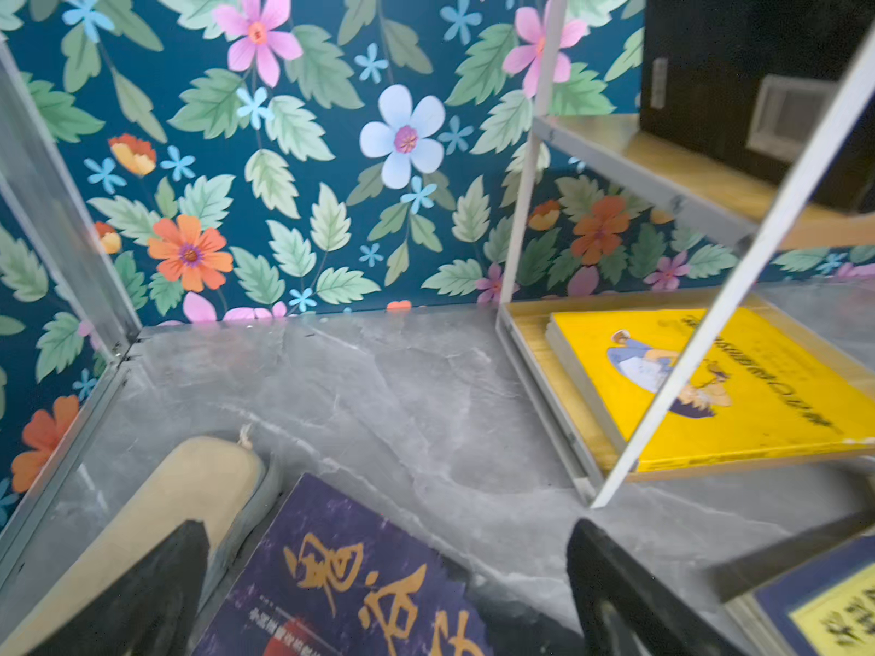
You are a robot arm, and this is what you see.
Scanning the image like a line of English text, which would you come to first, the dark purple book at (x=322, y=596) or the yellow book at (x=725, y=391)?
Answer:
the dark purple book
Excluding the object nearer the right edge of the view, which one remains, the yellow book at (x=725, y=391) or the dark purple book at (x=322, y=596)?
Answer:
the dark purple book
